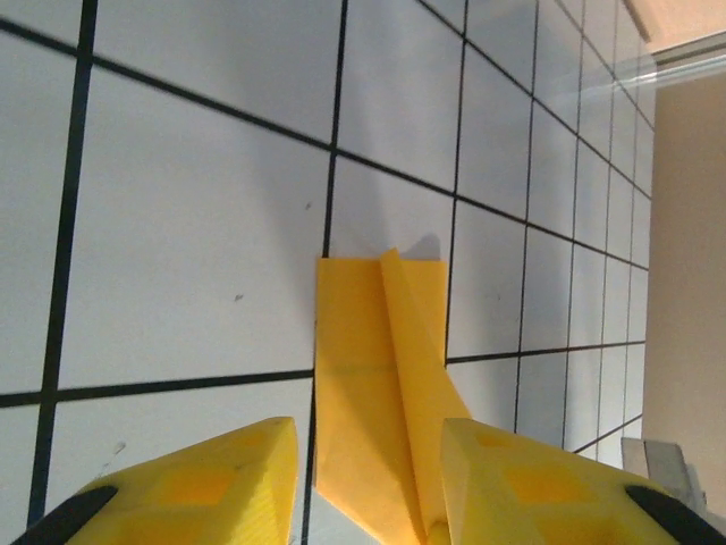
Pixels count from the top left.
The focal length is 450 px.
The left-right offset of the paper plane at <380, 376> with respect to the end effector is 0.3 inches to the right.
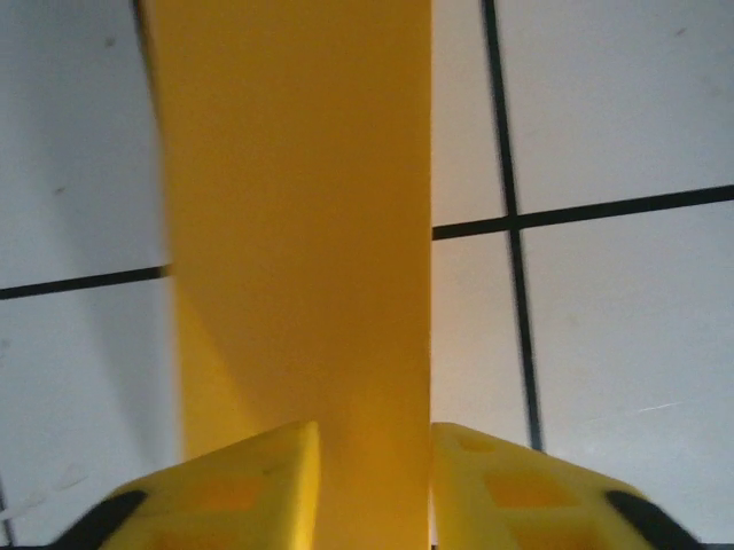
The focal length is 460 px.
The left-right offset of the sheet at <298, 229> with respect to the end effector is 0.8 inches to the left.
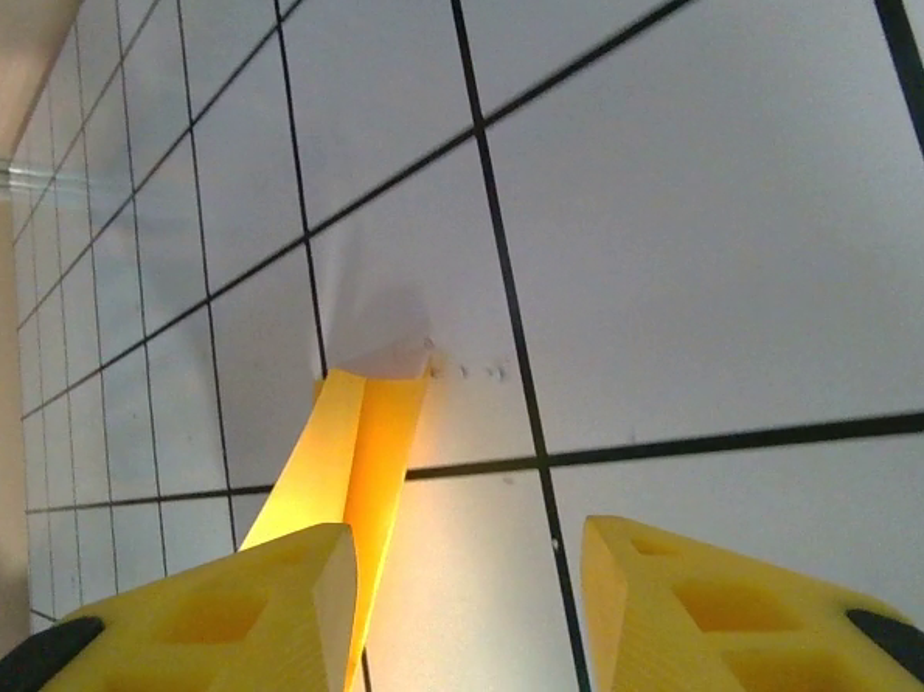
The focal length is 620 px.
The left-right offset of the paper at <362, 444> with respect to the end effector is 1.3 inches to the left.
